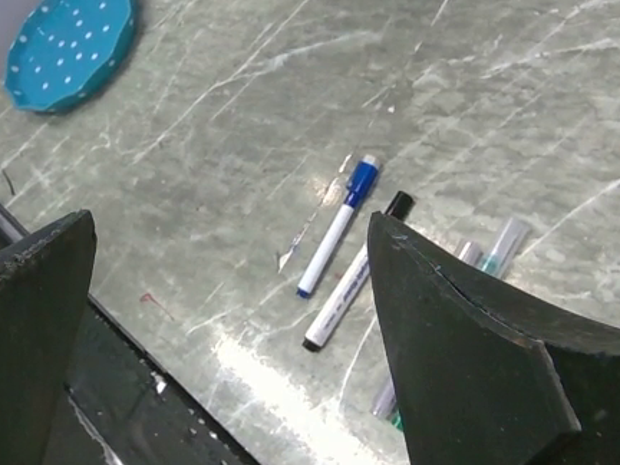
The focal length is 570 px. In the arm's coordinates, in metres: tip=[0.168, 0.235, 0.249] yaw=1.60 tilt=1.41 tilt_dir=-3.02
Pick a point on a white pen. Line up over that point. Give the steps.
White pen: pixel (362, 178)
Spot straight below the gripper: (449, 364)
Error right in the picture ≈ -0.036 m
Error up in the picture ≈ 0.125 m
Picture right, in the arm's axes = (cos(yaw), sin(yaw)) = (cos(1.60), sin(1.60)) = (-0.029, 1.000)
Picture up, in the arm's axes = (-sin(yaw), cos(yaw)) = (-1.000, -0.029)
Move = error right × picture right + error up × picture up = -0.036 × (-0.029, 1.000) + 0.125 × (-1.000, -0.029) = (-0.124, -0.040) m
Goal = tip + move = (0.168, 0.235) + (-0.124, -0.040) = (0.044, 0.195) m
Length of the move = √((-0.124)² + (-0.040)²) = 0.130 m
Lined up before moving (within 0.02 m)? 0.130 ≥ 0.02, so no
